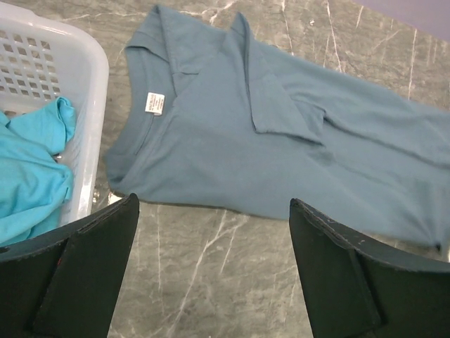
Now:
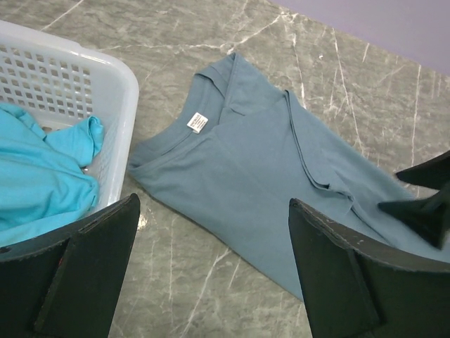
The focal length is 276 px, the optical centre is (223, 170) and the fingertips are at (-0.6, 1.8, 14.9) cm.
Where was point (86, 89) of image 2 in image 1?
[48, 67]
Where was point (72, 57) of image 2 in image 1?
[26, 28]
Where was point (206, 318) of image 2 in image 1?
[198, 305]
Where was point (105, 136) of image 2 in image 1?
[77, 119]
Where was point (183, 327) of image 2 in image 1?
[174, 315]
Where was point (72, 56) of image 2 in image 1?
[25, 27]
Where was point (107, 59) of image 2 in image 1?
[69, 30]
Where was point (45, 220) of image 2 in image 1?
[13, 217]
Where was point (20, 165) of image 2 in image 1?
out of view
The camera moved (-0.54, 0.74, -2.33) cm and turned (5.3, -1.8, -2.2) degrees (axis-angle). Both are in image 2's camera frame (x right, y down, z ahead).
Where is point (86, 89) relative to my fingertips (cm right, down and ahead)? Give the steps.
Same point in image 1: (48, 67)
Lens distortion: small
Corrected for the turn = (48, 67) rotated by (-5.3, 1.8, 2.2) degrees = (68, 91)
Shift in x = 68 - 86 = -18 px
Pixels from centre = 68 - 223 = -155 px
Depth = (focal length * move right - pixels from centre * move ahead) / shift = (276 * (-0.54) - (-155) * (-2.33)) / (-18) = (-149.04 - 361.15) / (-18) = -510.19 / (-18) = 28.3 cm
Right of the camera: about -14.3 cm
Down from the camera: about -8.4 cm
From the fingertips = (right, down, depth) - fingertips = (-14.3, -8.4, 28.3) - (-0.6, 1.8, 14.9) = (-13.7, -10.2, 13.4) cm
Would the fingertips close on that exact spot? no
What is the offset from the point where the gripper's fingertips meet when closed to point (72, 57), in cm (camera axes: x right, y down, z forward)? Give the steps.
Same point in image 1: (26, 28)
Lens distortion: small
Corrected for the turn = (26, 28) rotated by (-5.3, 1.8, 2.2) degrees = (51, 55)
Shift in x = 51 - 72 = -21 px
Pixels from centre = 51 - 223 = -172 px
Depth = (focal length * move right - pixels from centre * move ahead) / shift = (276 * (-0.54) - (-172) * (-2.33)) / (-21) = (-149.04 - 400.76) / (-21) = -549.8 / (-21) = 26.2 cm
Right of the camera: about -14.5 cm
Down from the camera: about -10.9 cm
From the fingertips = (right, down, depth) - fingertips = (-14.5, -10.9, 26.2) - (-0.6, 1.8, 14.9) = (-13.9, -12.7, 11.3) cm
Would the fingertips close on that exact spot? no
